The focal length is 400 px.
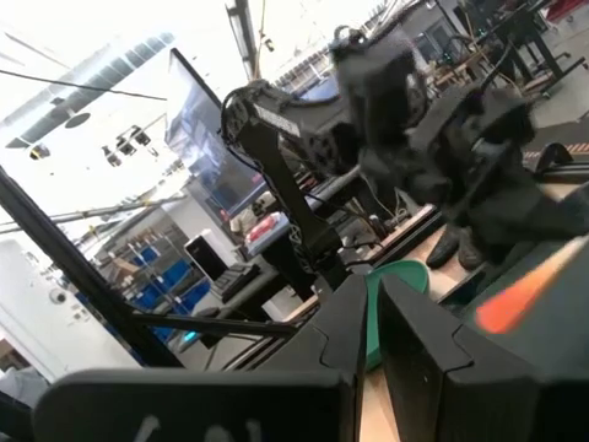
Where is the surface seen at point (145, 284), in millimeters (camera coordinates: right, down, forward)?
(-1413, 605, 3912)

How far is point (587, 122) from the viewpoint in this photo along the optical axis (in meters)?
2.265

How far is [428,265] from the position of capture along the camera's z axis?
635mm

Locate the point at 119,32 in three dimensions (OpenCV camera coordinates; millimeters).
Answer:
(-1454, -1577, 3437)

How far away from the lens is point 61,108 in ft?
11.559

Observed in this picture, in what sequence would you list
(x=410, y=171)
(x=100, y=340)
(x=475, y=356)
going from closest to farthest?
(x=475, y=356) < (x=410, y=171) < (x=100, y=340)

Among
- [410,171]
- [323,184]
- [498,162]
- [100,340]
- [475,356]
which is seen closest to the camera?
[475,356]

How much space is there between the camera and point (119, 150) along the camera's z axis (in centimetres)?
386.4

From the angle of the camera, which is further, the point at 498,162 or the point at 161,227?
the point at 161,227

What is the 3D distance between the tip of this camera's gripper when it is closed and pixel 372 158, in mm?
279

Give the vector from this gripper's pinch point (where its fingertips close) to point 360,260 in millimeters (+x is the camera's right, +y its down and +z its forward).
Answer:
(115, 63, 696)

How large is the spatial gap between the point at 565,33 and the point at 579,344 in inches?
189.89

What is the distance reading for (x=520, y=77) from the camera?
3.485 metres

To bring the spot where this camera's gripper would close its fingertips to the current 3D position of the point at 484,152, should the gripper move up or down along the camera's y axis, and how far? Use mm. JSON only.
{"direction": "up", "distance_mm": 70}

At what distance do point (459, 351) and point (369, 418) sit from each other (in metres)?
0.421

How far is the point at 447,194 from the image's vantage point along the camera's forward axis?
0.303m

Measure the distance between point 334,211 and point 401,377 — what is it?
39.15 inches

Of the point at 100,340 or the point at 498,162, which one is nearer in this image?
the point at 498,162

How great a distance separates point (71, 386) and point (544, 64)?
165.34 inches

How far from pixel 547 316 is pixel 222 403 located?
42.3cm

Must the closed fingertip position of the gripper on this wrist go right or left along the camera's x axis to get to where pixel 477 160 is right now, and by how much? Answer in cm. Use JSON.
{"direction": "right", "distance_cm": 11.7}

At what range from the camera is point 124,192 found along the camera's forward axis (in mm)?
3932

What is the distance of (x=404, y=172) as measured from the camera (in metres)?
0.335

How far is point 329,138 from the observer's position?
0.390m

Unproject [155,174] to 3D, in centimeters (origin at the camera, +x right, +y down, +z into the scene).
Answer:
(-133.7, -44.5, 396.5)

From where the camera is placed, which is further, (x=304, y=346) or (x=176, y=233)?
(x=176, y=233)

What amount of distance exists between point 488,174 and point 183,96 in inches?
36.93
